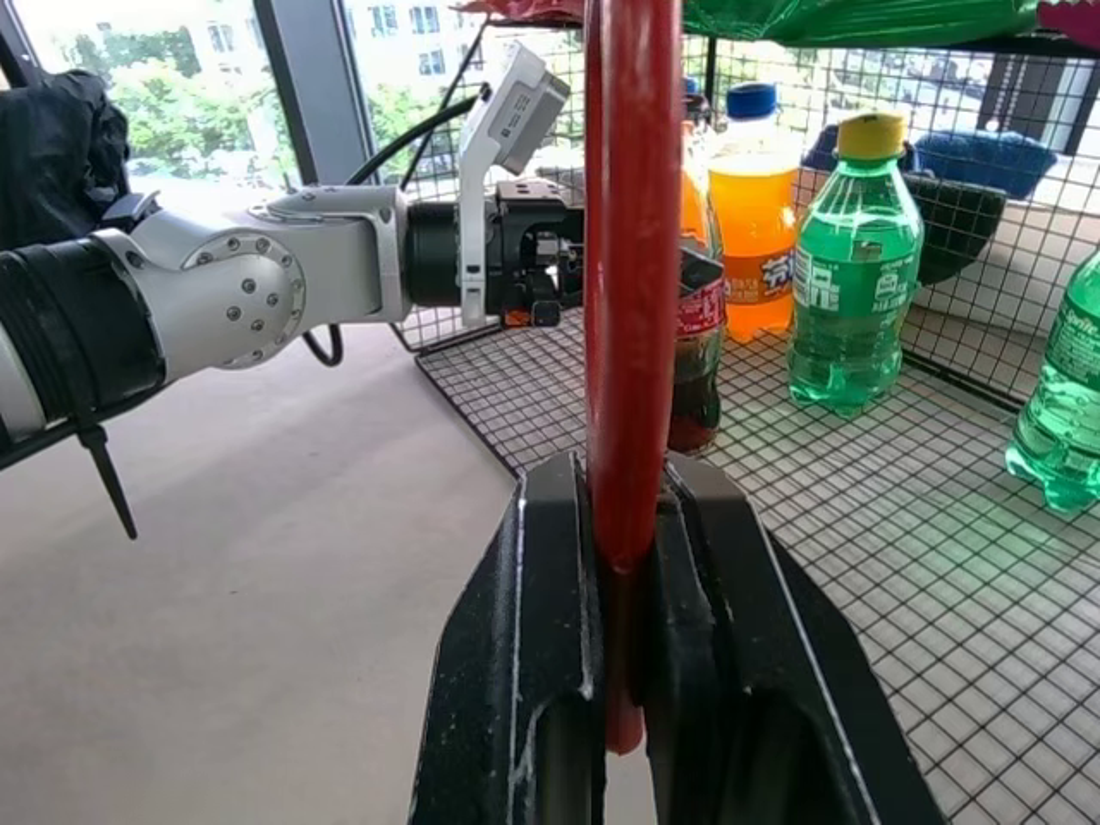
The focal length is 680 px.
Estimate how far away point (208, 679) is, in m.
0.269
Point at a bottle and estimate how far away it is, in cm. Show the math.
Position in the image: (861, 232)
Edge pixels: (837, 414), (876, 114)
Span in the image = √((876 − 837)² + (414 − 114)²) = 303 px
Actual span ≈ 15.2 cm
Distance from the camera = focal length × actual span / span in the image = 680 × 15.2 / 303 = 34.1 cm
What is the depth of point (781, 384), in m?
0.406
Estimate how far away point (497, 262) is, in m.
0.296
